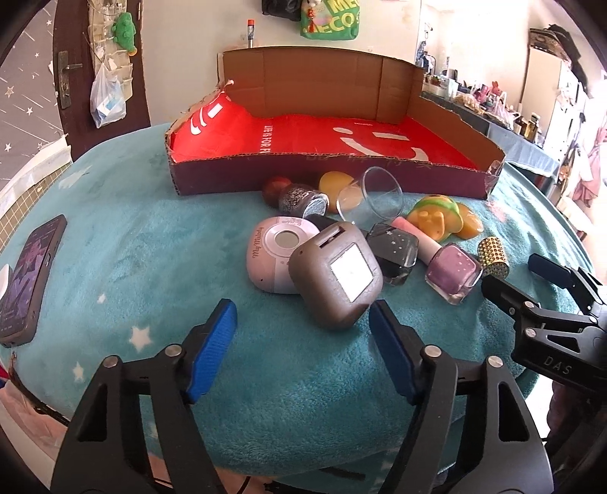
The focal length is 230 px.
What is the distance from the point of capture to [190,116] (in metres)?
0.199

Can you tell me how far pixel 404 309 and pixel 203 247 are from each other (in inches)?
5.43

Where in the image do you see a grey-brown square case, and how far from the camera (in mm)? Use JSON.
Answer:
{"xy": [336, 276], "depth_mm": 108}

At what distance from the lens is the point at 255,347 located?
10.8 centimetres

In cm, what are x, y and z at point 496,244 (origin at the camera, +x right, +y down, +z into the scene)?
(15.7, 0.1, 14.0)

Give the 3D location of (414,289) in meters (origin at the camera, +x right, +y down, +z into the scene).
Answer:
(0.073, 0.030, 0.136)

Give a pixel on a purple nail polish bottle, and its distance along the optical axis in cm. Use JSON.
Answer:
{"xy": [453, 272], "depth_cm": 12.5}

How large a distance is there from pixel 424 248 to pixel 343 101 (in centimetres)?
32.5

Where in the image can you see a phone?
(32, 277)

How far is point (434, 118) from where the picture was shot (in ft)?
1.009

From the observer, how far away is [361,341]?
0.369 ft

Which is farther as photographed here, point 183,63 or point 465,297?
point 183,63

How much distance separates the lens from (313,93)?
0.336 meters

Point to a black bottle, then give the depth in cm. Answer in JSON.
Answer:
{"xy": [393, 253], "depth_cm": 13.4}

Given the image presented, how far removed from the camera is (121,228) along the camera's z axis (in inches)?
6.49

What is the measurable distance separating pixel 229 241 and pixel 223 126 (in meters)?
0.201

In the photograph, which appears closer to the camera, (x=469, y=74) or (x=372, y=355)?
(x=372, y=355)

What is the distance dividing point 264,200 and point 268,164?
3.0 centimetres

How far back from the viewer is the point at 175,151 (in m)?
0.165

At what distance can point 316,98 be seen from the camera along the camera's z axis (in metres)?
0.344

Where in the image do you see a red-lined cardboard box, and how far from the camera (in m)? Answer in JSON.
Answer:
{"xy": [448, 179], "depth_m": 0.199}

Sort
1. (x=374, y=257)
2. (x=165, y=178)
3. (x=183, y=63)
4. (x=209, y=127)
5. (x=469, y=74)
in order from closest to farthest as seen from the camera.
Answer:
(x=374, y=257) < (x=165, y=178) < (x=209, y=127) < (x=183, y=63) < (x=469, y=74)
